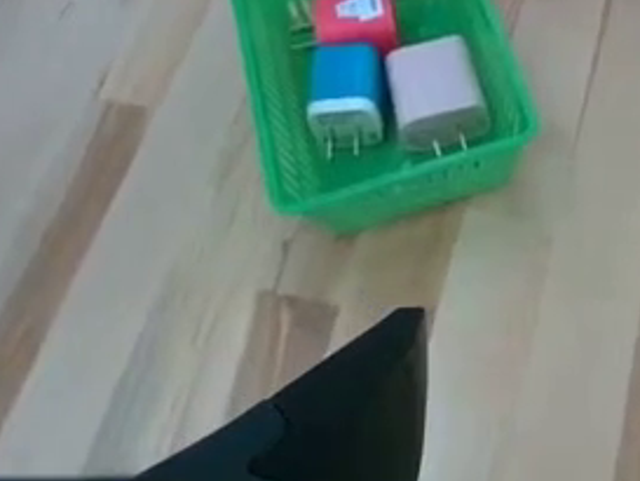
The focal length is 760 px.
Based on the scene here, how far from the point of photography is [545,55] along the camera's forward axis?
378 millimetres

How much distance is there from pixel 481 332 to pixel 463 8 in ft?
0.519

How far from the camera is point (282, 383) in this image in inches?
13.69

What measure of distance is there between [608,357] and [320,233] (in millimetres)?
147

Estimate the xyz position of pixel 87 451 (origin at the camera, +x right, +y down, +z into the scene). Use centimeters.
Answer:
(-9.7, 9.1, 36.2)

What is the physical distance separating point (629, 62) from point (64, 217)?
0.296 m

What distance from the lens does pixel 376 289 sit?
0.352 m

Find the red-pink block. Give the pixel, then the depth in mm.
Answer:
[355, 15], 377 mm

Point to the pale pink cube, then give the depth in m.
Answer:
(437, 90), 0.350 m

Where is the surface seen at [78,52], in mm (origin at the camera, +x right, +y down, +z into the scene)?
(-132, -106, 462)

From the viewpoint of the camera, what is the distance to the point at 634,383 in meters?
0.301

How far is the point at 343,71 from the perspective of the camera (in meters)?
0.365

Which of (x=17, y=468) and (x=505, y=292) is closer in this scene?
(x=505, y=292)

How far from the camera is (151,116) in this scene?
0.430 meters

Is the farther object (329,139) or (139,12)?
(139,12)

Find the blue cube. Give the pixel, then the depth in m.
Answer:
[345, 90], 0.360 m

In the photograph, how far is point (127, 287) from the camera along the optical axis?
0.390 meters

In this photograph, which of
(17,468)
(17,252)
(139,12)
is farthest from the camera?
(139,12)

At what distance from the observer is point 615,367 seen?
30.6cm

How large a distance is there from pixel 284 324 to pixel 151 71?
173mm
